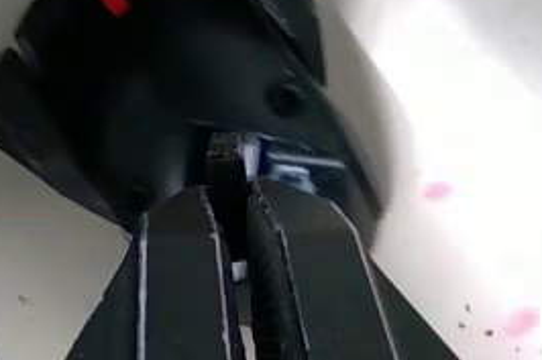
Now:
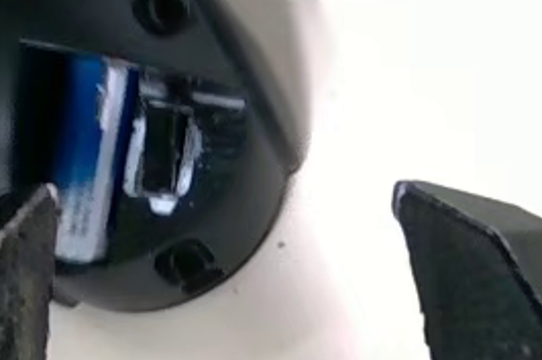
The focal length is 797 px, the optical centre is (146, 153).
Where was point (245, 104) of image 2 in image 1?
[344, 165]
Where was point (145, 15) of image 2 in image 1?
[273, 103]
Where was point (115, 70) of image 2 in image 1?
[250, 144]
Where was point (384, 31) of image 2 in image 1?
[437, 121]
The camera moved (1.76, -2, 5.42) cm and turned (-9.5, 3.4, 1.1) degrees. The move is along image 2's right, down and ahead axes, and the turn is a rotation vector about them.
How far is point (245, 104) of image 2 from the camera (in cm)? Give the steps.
Same point in image 1: (344, 165)
Lens distortion: small
Corrected for the turn = (344, 165) rotated by (9.5, -3.4, -1.1) degrees = (295, 29)
Shift in y = 29 - 104 = -75 px
Pixels from centre = 29 - 153 = -124 px
Depth = (focal length * move down - pixels from centre * move ahead) / shift = (797 * (-2) - (-124) * 5.42) / (-75) = (-1594 - (-672.08)) / (-75) = -921.92 / (-75) = 12.3 cm
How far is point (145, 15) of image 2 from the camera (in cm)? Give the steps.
Same point in image 1: (273, 103)
Lens distortion: small
Corrected for the turn = (273, 103) rotated by (9.5, -3.4, -1.1) degrees = (225, -33)
Shift in x = 225 - 145 = 80 px
Pixels from centre = 225 - 146 = 79 px
Depth = (focal length * move right - pixels from centre * move ahead) / shift = (797 * 1.76 - 79 * 5.42) / 80 = (1402.72 - 428.18) / 80 = 974.54 / 80 = 12.2 cm
